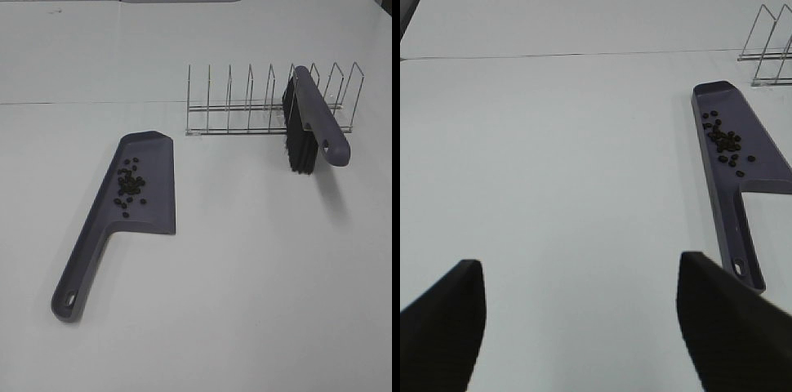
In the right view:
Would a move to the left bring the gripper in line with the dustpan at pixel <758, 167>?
no

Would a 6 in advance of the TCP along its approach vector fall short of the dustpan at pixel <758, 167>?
yes

